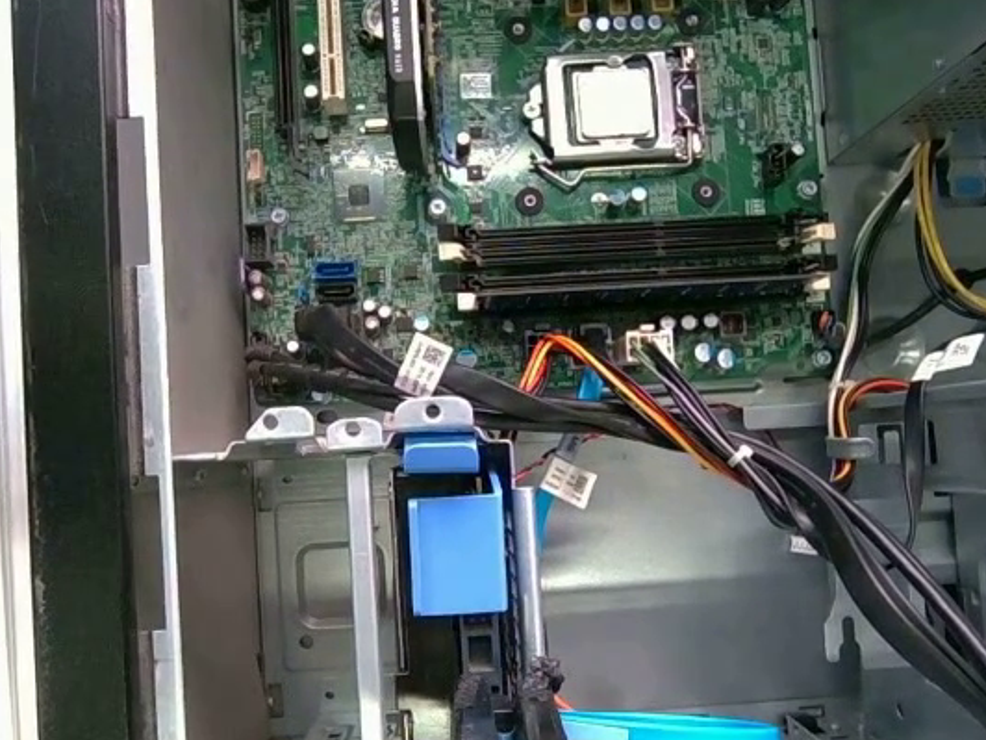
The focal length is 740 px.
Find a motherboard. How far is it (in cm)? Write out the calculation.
Location: (492, 160)
Opposite edges: (241, 178), (820, 178)
Size in the image = 820 - 241 = 579 px
Real size ≈ 24.5 cm
Depth = focal length * real size / size in the image = 740 * 24.5 / 579 = 31.3 cm
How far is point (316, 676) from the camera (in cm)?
31.1
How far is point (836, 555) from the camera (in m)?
0.22
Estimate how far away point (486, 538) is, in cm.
16.3
